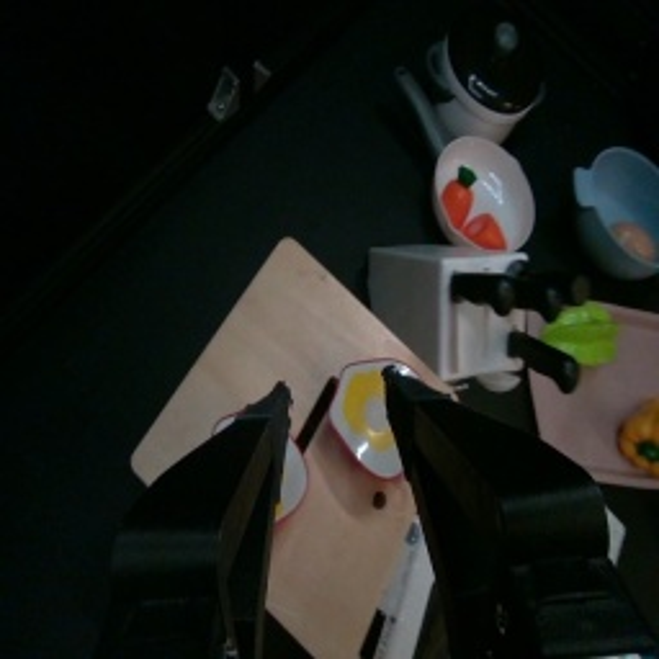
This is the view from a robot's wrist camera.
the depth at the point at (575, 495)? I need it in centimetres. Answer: 7
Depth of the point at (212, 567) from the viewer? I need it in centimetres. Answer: 7
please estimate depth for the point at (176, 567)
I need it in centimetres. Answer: 7
